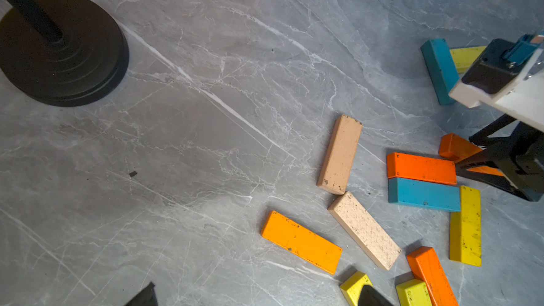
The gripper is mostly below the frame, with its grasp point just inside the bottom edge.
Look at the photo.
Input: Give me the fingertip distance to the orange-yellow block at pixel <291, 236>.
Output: Around 124 mm.
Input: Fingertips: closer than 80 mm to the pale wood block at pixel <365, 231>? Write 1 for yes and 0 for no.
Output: 0
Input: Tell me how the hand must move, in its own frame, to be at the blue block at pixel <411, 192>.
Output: Right by 182 mm, down by 37 mm, forward by 153 mm.
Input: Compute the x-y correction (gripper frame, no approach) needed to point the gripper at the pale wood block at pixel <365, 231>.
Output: Right by 118 mm, down by 64 mm.
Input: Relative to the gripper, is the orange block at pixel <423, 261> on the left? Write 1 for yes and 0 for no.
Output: 0
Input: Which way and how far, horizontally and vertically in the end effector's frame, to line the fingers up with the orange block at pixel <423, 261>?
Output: Right by 188 mm, down by 96 mm.
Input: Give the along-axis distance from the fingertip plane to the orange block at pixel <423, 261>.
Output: Around 110 mm.
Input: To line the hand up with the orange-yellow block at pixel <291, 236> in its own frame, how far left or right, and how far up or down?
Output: Right by 33 mm, down by 58 mm.
